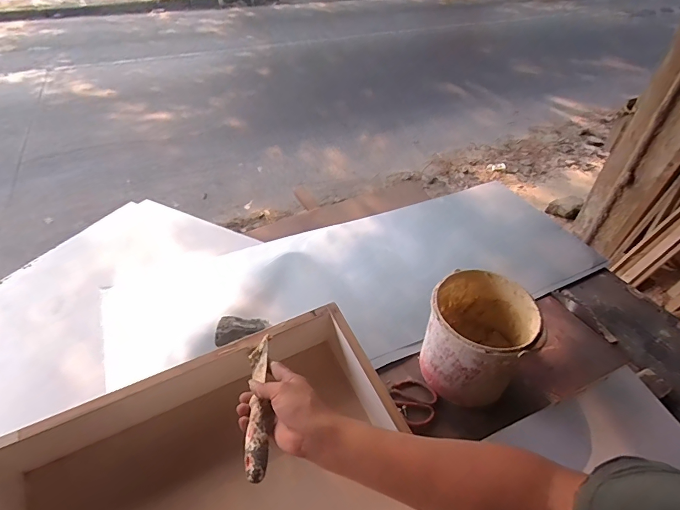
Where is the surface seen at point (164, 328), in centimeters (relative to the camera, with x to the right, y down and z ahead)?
(-37.0, 15.5, 84.5)

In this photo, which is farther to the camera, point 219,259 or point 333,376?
point 219,259

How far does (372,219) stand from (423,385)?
1.756ft

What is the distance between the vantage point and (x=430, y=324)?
705 mm

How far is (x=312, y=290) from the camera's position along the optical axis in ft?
3.268

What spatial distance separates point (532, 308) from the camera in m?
0.692

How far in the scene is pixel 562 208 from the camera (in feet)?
8.507

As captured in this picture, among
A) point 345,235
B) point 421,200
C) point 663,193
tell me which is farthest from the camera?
point 663,193

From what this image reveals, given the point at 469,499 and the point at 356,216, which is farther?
the point at 356,216

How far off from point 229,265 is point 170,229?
251 mm

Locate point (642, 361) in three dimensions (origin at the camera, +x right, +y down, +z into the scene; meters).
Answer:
(0.619, 0.219, 0.820)

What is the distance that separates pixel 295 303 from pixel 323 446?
0.529 m

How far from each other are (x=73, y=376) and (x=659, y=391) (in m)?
1.122

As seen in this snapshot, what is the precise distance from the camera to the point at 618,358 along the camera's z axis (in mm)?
816

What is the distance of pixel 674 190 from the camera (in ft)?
5.876

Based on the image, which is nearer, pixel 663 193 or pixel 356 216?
pixel 356 216

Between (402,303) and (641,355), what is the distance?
1.653ft

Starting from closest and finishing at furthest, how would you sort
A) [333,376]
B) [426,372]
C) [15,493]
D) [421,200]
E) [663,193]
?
[15,493]
[333,376]
[426,372]
[421,200]
[663,193]

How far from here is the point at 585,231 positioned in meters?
2.333

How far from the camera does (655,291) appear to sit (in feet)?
6.076

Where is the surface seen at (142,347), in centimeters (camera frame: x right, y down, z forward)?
(-39.6, 18.6, 80.3)

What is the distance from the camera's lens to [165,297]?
90.5cm

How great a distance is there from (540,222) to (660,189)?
3.981 ft
